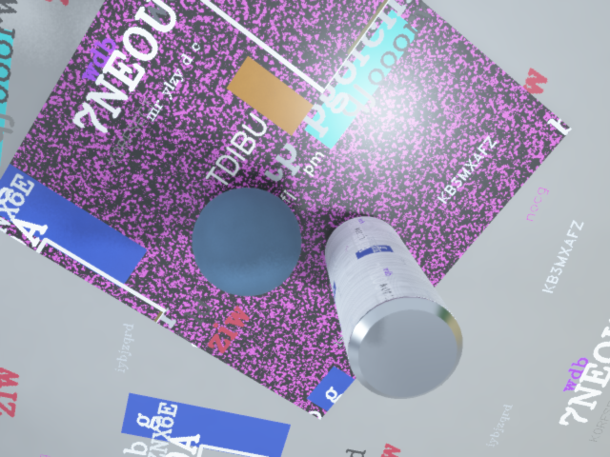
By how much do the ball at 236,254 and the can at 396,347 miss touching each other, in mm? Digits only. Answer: 20
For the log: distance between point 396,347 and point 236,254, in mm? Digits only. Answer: 103
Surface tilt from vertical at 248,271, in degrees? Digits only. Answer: 79
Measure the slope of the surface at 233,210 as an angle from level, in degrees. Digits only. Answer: 52
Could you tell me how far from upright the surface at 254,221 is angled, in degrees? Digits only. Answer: 50
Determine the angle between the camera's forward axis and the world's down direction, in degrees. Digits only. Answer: 18
